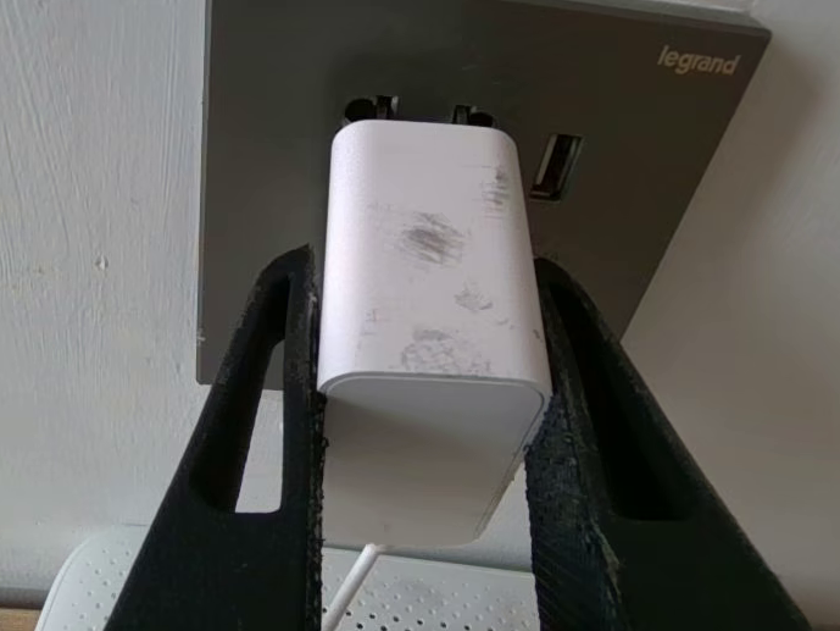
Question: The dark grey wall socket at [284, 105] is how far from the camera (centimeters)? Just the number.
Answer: 13.0

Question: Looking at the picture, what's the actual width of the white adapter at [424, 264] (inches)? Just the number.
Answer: 1.1

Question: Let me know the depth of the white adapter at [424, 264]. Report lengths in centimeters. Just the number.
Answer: 10.5

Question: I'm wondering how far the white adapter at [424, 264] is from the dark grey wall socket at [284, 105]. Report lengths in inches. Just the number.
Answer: 1.7

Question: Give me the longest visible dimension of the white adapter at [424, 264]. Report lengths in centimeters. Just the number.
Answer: 6.9

